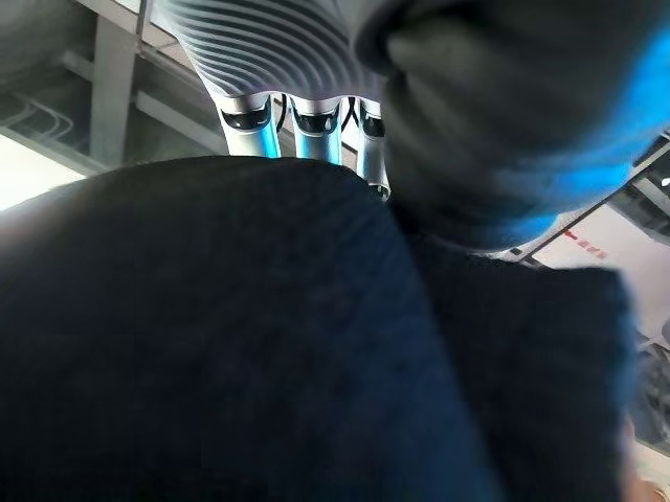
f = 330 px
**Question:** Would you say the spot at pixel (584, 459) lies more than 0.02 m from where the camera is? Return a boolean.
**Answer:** True

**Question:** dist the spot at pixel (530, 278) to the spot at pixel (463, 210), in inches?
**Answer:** 0.9 in.

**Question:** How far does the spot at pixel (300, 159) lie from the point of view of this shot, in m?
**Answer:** 0.078 m.

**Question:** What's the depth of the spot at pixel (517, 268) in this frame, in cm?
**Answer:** 6.1 cm.

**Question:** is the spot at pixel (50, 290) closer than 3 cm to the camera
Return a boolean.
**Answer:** False

